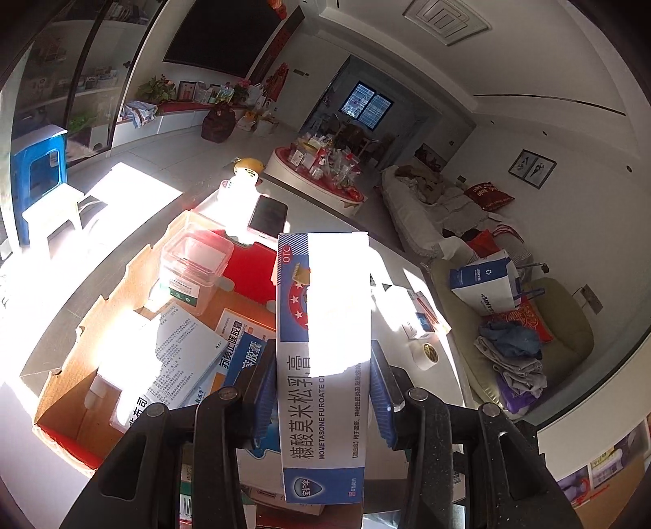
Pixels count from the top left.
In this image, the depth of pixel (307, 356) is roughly 9.7 cm.
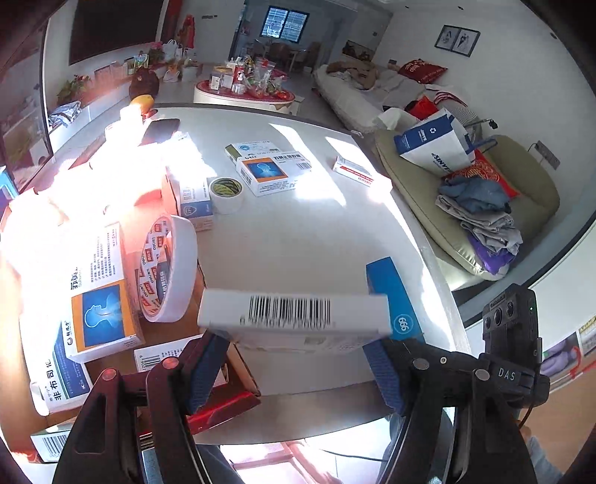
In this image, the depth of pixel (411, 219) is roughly 44.8 cm.
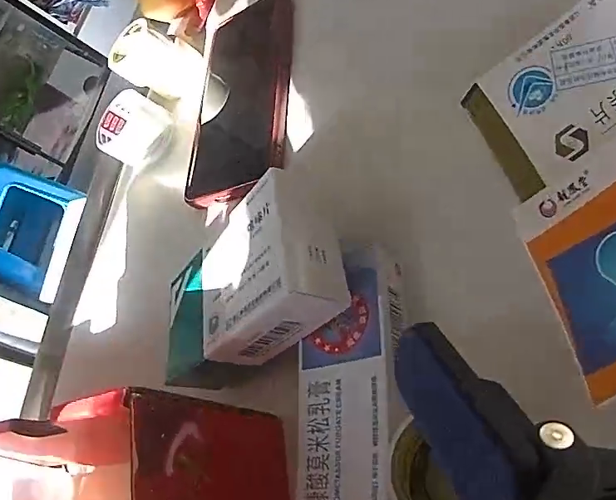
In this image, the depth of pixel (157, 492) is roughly 14.8 cm.
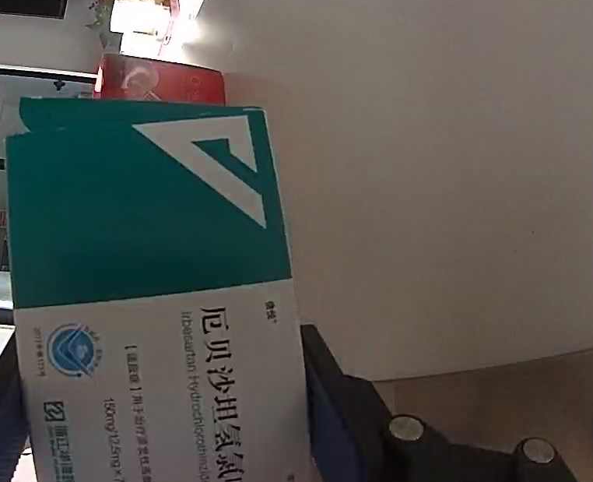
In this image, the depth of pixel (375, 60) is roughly 17.6 cm.
